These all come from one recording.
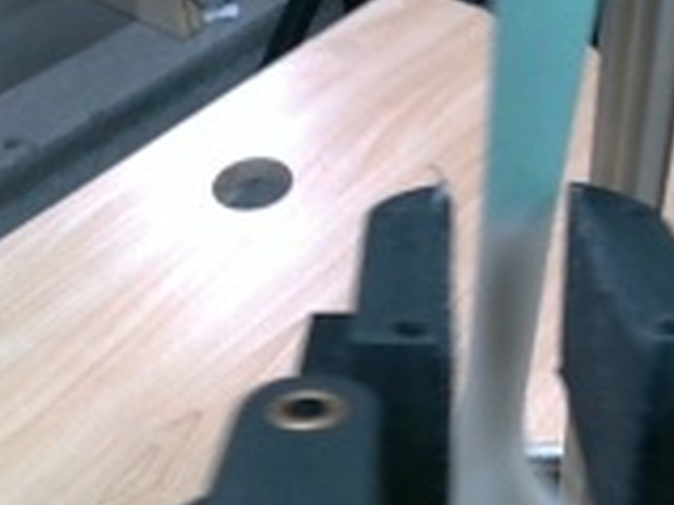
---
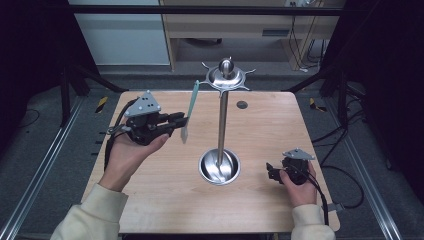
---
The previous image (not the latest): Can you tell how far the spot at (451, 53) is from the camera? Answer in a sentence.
Along the camera's viewing axis, the spot at (451, 53) is 0.65 m out.
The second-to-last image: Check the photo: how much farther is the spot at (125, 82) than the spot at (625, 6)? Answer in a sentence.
Compared with the spot at (625, 6), the spot at (125, 82) is farther from the lens by 1.63 m.
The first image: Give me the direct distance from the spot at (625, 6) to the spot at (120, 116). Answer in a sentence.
The distance from the spot at (625, 6) to the spot at (120, 116) is 1.62 m.
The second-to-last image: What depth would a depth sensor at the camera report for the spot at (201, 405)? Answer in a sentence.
The estimated depth of the spot at (201, 405) from the camera is 0.46 m.
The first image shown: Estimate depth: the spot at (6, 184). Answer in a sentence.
Seen from the camera, the spot at (6, 184) lies at a depth of 1.61 m.
